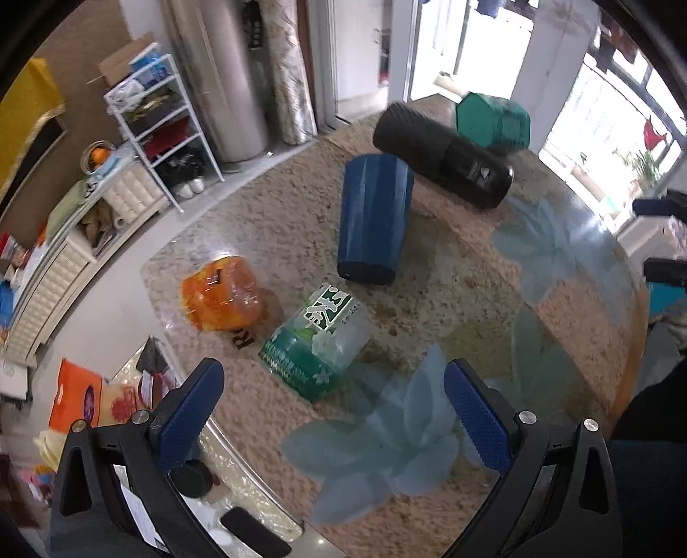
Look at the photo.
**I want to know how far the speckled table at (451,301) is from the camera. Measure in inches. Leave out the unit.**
10.0

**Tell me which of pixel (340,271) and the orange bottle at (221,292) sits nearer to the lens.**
orange bottle at (221,292)

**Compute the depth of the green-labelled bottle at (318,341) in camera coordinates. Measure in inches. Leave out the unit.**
7.0

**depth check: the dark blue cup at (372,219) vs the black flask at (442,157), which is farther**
black flask

